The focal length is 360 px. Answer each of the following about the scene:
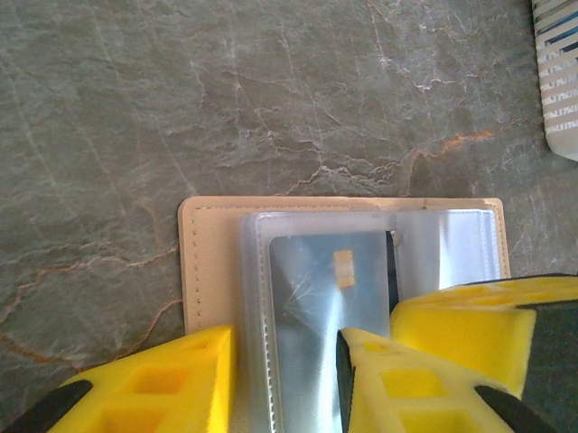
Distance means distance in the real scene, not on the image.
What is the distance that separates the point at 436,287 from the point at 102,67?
13.3 cm

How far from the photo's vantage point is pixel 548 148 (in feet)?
0.78

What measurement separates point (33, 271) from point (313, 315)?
0.229ft

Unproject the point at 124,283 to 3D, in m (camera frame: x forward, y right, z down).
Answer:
(0.084, -0.038, 0.016)

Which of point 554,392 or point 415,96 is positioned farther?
point 415,96

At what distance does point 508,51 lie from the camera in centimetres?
21.7

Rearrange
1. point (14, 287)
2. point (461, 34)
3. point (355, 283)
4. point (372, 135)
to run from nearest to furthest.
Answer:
1. point (14, 287)
2. point (355, 283)
3. point (372, 135)
4. point (461, 34)

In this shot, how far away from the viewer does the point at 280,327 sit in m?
0.10

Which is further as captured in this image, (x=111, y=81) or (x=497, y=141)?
(x=497, y=141)

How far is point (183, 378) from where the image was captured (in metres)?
0.07

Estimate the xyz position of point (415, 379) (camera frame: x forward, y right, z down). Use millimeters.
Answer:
(70, 26, 32)

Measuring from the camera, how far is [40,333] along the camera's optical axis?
74mm

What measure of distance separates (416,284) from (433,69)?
0.11m

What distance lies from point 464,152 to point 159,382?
169 mm

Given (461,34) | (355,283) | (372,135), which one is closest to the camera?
(355,283)

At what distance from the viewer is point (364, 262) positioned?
0.382ft

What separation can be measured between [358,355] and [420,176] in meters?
0.10

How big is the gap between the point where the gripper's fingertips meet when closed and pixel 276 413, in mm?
18

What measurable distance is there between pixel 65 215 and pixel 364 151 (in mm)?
101

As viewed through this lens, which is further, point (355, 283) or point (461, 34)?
point (461, 34)

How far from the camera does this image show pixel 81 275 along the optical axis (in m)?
0.08

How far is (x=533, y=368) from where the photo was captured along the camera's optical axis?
0.08 m

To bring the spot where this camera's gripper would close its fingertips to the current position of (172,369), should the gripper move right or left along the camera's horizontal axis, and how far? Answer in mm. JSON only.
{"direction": "left", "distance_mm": 24}

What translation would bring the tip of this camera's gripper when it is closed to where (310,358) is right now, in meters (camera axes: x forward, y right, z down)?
(0.007, 0.006, 0.005)

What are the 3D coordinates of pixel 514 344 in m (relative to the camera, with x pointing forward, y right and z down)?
(0.084, 0.055, 0.030)

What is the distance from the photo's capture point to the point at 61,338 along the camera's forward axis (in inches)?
3.00

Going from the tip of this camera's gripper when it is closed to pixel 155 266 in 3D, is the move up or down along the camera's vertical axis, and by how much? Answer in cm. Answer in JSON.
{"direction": "up", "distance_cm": 2.2}
